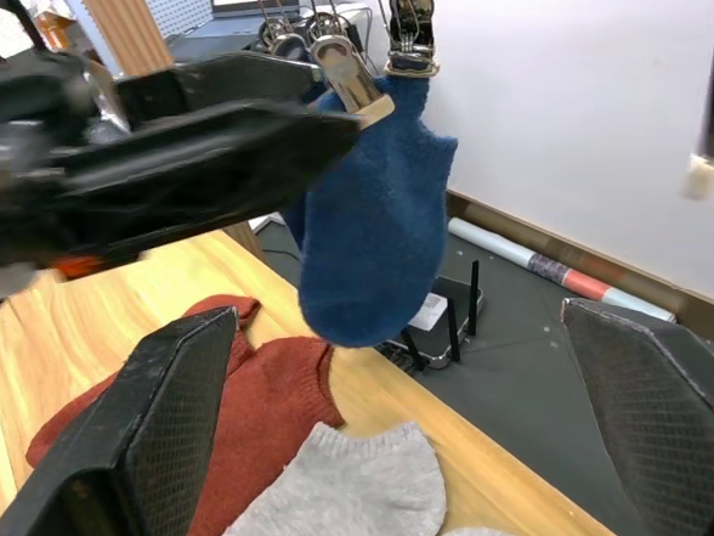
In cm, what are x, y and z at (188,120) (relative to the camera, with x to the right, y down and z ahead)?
(-3.8, -3.3, 10.7)

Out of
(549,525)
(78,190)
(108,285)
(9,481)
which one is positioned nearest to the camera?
(78,190)

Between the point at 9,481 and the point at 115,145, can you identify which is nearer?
the point at 115,145

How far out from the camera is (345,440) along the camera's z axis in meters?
0.278

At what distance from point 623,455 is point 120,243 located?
0.112 metres

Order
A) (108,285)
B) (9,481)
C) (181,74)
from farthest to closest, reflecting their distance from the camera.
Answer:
(108,285), (9,481), (181,74)

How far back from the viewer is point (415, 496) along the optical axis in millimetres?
247

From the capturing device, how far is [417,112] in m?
0.193

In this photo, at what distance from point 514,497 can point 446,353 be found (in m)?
0.768

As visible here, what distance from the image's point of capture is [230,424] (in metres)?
0.309

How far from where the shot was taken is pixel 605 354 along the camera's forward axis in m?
0.087

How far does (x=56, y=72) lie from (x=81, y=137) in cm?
1.6

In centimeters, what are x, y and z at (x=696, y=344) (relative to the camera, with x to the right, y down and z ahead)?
(5.2, 1.2, 7.2)

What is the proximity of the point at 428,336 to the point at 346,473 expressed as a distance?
77.2 cm

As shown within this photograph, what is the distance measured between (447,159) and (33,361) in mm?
397

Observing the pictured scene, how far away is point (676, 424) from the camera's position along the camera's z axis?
0.067m

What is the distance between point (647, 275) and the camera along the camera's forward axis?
101.1cm

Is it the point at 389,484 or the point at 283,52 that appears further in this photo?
the point at 389,484

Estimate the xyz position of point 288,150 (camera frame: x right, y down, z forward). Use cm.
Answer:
(-1.7, -2.8, 11.4)

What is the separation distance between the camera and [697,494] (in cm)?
6.3

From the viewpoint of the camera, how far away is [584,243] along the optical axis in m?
1.109

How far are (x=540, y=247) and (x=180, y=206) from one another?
1.191 metres

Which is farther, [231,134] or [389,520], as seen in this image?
[389,520]
